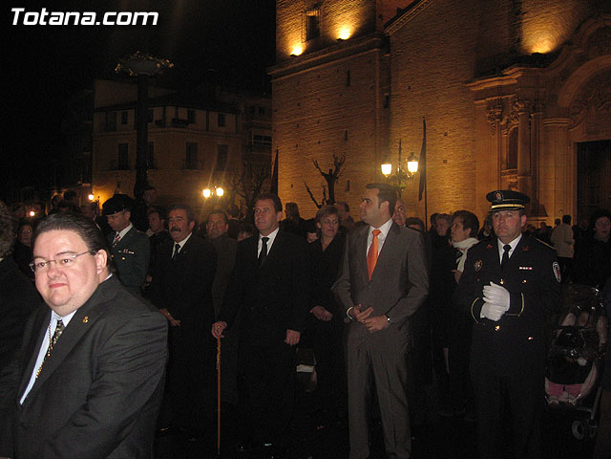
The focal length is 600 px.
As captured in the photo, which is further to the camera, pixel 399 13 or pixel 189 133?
pixel 189 133

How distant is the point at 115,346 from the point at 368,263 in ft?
10.4

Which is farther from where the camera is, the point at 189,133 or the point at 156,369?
the point at 189,133

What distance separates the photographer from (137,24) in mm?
10711

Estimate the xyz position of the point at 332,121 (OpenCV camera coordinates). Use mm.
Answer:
(1385, -5467, 30500)

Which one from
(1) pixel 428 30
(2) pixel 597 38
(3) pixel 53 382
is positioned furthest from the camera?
(1) pixel 428 30

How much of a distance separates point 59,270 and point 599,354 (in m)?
4.74

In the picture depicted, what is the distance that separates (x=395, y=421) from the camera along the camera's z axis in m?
4.93

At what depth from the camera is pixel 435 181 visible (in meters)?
25.4

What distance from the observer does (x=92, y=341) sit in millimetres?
2383

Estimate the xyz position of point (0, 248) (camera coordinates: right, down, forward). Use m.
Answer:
(-1.71, 0.10, 3.36)

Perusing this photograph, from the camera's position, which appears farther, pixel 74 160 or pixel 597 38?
pixel 74 160

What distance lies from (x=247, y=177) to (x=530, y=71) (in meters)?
30.6

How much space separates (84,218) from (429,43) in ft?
84.4

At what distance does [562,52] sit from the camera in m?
20.3

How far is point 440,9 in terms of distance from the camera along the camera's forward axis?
2600cm

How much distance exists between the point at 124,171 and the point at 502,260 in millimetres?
45883

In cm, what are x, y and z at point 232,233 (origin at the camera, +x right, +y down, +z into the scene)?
(-120, 7, 983)

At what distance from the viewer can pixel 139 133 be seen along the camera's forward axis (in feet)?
37.2

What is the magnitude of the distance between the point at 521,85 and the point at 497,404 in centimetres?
1879

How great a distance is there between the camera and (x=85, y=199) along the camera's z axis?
167 ft

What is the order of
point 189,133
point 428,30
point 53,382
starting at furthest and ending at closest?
point 189,133, point 428,30, point 53,382

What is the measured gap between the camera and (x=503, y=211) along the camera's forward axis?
4.70 m
